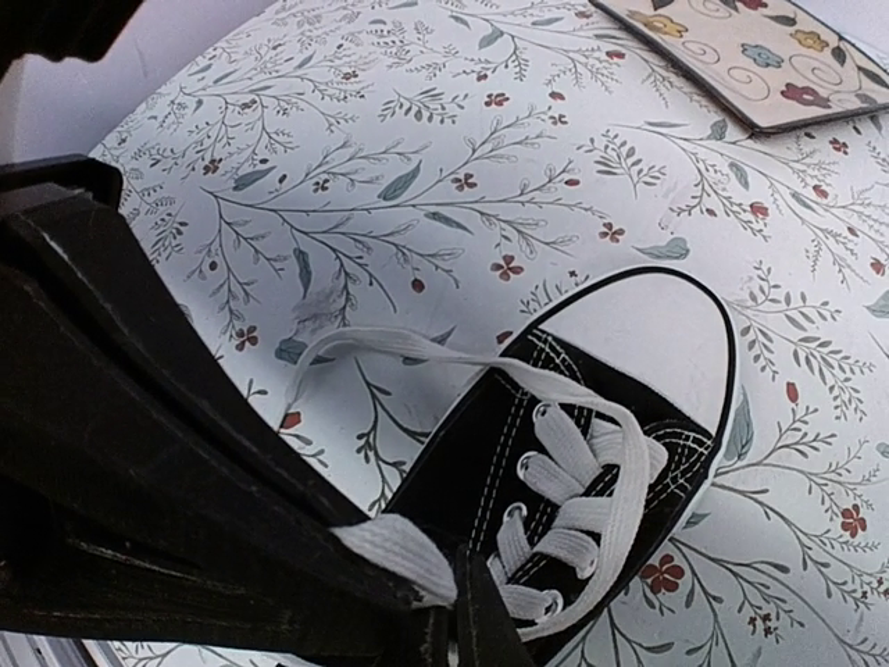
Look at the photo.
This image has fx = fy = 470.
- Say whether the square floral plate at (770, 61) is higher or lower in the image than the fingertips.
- higher
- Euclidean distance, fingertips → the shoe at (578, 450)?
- 2.0 in
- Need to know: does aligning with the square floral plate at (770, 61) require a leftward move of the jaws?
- no
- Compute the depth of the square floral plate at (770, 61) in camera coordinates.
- 10.1 in
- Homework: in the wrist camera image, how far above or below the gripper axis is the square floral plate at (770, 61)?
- up: 6.3 in
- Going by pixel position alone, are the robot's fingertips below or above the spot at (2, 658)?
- above
